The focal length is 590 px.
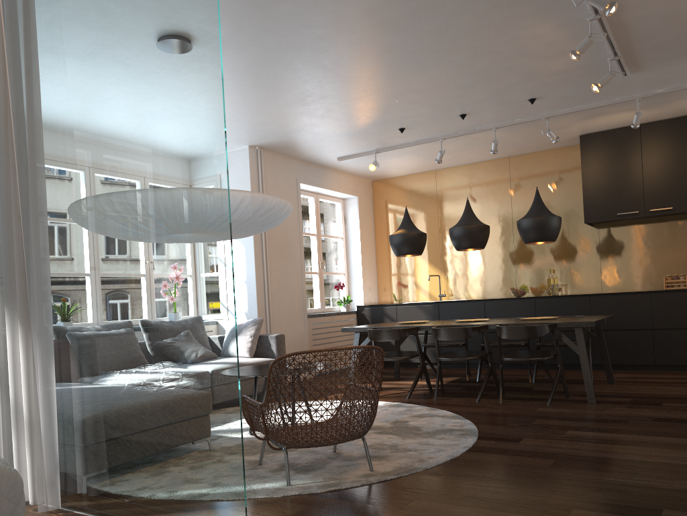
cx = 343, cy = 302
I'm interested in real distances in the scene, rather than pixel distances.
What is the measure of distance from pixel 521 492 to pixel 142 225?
2131 millimetres

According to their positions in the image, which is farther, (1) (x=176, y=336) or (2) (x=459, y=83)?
(2) (x=459, y=83)

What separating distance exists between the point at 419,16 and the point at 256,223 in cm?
173

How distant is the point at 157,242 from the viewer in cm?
252

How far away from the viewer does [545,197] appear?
7781 millimetres

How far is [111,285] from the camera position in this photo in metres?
2.69

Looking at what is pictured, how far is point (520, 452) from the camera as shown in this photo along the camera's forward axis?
3.53 m

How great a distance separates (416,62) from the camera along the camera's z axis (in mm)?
4637

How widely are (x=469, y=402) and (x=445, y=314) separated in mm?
2659

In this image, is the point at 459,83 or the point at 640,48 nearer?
the point at 640,48

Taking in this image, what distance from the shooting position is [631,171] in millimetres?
6800

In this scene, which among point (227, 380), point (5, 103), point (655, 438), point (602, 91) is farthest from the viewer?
point (602, 91)

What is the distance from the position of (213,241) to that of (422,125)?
4557mm

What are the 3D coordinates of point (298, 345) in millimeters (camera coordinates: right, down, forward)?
(-563, 534, 7381)

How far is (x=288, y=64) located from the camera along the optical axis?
179 inches

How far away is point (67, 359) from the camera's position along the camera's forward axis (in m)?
2.89

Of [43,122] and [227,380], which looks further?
[43,122]

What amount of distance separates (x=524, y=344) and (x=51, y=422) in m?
4.78

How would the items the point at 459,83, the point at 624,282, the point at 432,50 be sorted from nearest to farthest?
the point at 432,50 → the point at 459,83 → the point at 624,282

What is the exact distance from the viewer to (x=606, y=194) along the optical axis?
22.8ft

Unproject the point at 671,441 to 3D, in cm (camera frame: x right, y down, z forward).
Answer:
(199, 84, 360)

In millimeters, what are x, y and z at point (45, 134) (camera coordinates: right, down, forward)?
(-1475, -829, 2934)

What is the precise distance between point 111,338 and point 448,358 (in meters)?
3.36
